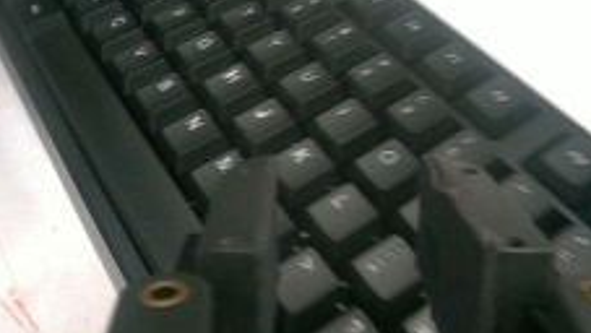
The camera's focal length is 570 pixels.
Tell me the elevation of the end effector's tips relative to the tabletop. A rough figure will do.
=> The tips are 5 cm up.
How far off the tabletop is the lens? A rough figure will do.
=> The camera is at 15 cm.
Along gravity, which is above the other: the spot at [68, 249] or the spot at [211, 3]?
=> It's the spot at [211, 3].
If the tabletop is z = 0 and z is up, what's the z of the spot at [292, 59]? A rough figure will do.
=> It's 2 cm up.
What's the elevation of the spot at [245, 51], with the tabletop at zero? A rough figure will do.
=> It's 2 cm up.
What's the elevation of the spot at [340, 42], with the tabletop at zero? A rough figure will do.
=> It's 2 cm up.
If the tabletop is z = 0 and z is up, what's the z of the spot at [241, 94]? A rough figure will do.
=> Its height is 2 cm.
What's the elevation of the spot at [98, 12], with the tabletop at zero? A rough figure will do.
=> It's 2 cm up.
